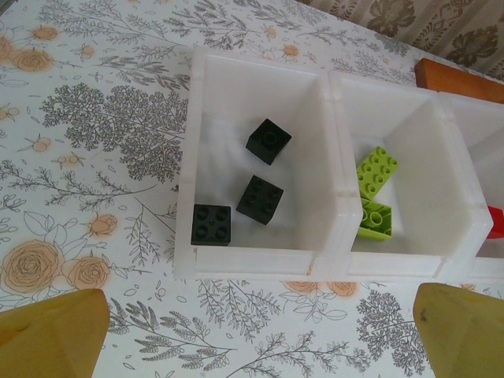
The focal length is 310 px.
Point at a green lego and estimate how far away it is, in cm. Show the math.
Pixel: (379, 165)
Opposite edges: (360, 163), (384, 182)
Size in pixels = √((384 - 360)² + (182 - 163)²) = 31 px
True size ≈ 3.1 cm
Distance from the camera = focal length × true size / size in pixels = 310 × 3.1 / 31 = 31.0 cm
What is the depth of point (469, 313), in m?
0.071
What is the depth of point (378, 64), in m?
0.429
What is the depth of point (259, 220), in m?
0.280
